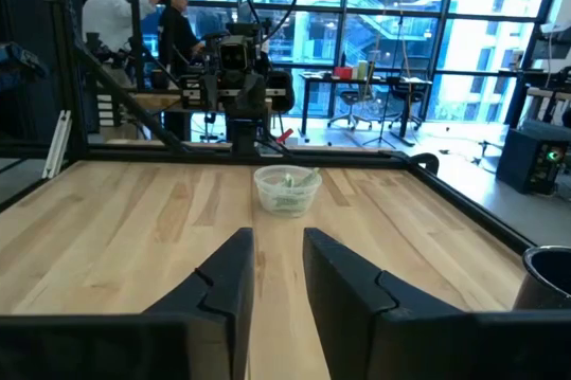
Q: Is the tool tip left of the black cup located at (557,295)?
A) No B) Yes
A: B)
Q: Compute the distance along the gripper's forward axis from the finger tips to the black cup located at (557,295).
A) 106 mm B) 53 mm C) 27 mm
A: A)
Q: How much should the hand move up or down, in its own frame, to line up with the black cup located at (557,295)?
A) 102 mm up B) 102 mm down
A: B)
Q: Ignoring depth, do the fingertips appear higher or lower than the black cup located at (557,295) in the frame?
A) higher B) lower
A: A)
